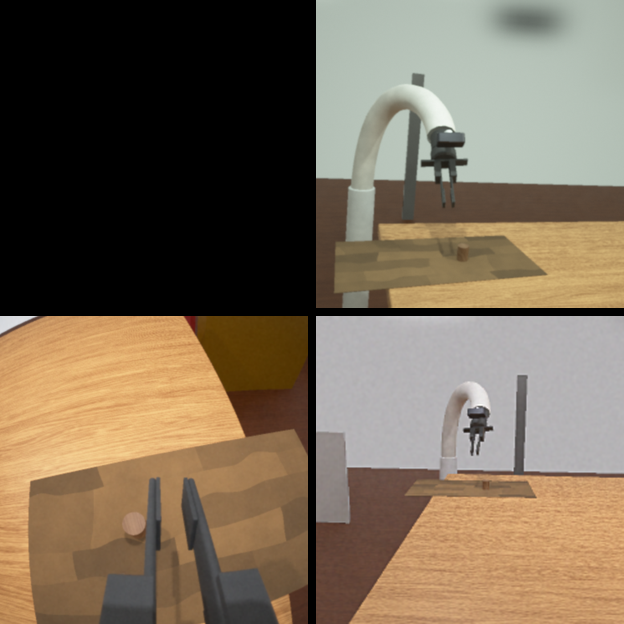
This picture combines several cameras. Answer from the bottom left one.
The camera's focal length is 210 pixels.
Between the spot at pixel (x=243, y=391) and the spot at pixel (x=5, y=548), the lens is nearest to the spot at pixel (x=5, y=548).
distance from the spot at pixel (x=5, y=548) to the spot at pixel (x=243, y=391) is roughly 172.1 cm
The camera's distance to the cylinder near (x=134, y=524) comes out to 21.6 cm.
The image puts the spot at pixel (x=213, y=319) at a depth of 93.4 cm.
